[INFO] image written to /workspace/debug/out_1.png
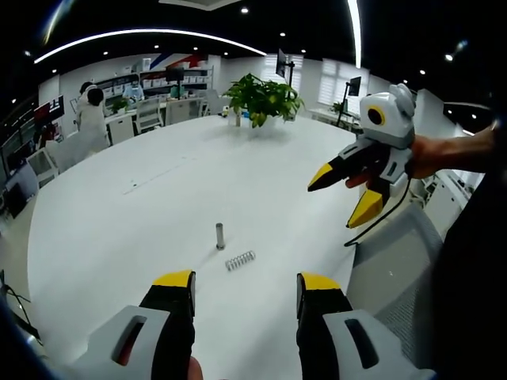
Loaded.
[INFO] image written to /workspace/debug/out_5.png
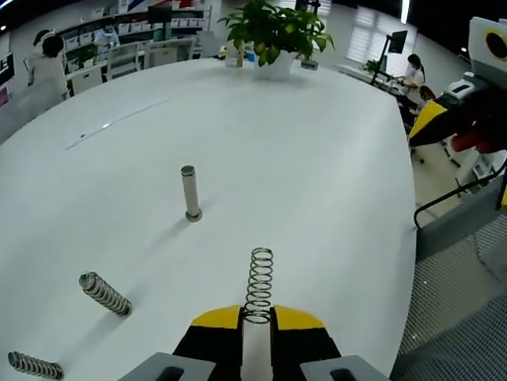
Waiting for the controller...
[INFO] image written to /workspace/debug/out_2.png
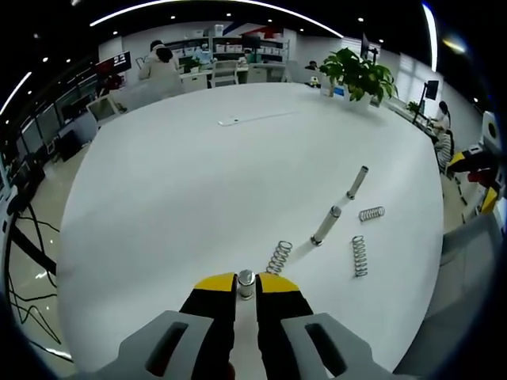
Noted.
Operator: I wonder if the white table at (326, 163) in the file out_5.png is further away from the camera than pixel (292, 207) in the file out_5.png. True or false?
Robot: True
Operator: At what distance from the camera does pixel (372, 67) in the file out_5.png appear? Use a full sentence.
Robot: Pixel (372, 67) in the file out_5.png has a depth from the camera of 2950 mm.
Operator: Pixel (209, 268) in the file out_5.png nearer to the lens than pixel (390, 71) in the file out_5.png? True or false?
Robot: True
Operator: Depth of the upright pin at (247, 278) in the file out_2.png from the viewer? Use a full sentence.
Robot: The estimated depth of the upright pin at (247, 278) in the file out_2.png from the camera is 102 mm.
